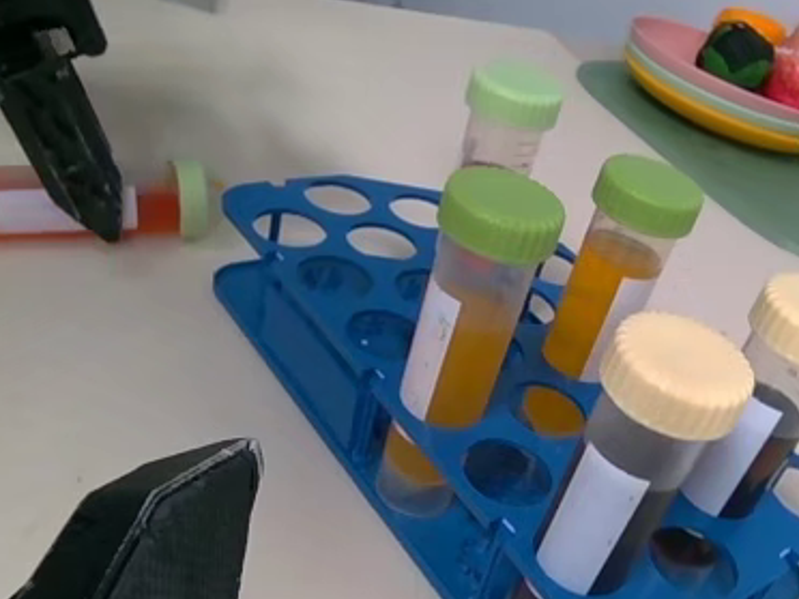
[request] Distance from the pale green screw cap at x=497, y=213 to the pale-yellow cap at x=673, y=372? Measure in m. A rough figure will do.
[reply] ~0.07 m
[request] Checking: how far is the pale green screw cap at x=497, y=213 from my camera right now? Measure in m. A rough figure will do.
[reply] ~0.22 m
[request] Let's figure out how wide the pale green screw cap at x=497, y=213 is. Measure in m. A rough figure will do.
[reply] ~0.03 m
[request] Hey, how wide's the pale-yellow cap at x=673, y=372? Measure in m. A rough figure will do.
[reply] ~0.03 m
